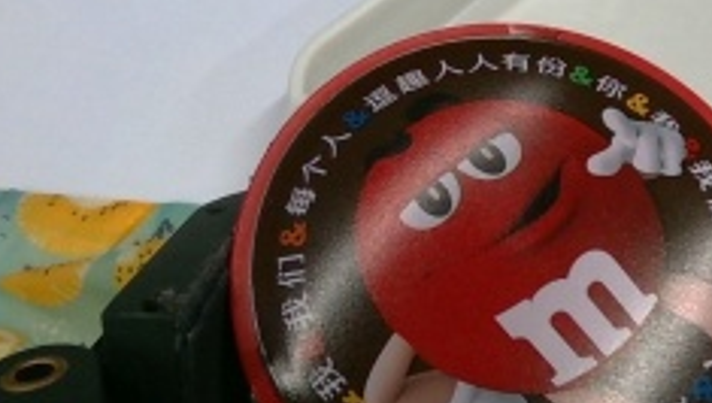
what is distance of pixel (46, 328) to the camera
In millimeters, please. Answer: 205mm
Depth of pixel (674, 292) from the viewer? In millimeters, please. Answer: 72mm
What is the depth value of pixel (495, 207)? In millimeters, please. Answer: 78mm
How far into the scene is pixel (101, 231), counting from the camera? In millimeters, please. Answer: 228mm
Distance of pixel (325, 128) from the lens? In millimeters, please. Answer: 84mm
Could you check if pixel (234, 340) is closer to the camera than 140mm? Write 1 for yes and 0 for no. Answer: 1
